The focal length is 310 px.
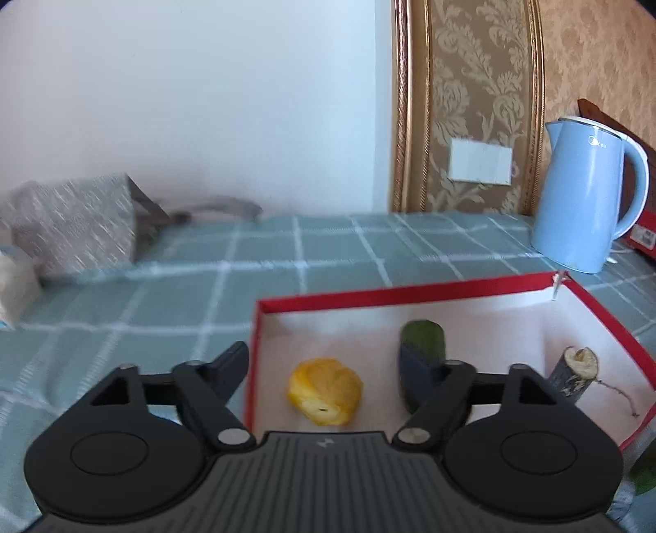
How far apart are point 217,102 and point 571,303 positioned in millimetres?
680

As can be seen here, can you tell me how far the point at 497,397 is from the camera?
81 millimetres

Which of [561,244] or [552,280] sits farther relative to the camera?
[561,244]

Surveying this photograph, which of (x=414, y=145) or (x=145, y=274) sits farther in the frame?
(x=414, y=145)

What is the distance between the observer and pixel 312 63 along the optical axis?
0.525m

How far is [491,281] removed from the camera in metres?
0.258

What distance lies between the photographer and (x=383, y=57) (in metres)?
0.496

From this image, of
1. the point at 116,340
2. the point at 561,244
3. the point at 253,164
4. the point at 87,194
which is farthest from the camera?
the point at 253,164

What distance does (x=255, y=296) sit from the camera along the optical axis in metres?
0.299

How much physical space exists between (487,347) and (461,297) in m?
0.054

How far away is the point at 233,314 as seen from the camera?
0.272 m

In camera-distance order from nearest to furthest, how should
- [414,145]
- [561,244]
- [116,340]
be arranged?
1. [116,340]
2. [561,244]
3. [414,145]

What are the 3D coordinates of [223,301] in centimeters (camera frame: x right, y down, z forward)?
(-9.9, 2.8, 28.9)

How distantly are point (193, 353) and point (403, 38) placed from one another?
0.595 metres

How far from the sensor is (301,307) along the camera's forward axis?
0.786 ft

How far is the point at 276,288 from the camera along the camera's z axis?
31.2 cm

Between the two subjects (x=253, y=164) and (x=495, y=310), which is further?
(x=253, y=164)

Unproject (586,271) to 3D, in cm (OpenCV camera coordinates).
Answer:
(40.7, -0.3, 34.8)

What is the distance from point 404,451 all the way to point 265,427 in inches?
5.25

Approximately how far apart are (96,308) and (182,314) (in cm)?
11.3

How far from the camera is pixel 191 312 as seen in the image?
10.71 inches

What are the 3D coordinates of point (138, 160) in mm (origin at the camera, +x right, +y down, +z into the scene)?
(-411, -249, 553)

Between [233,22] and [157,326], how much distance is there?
0.603 meters
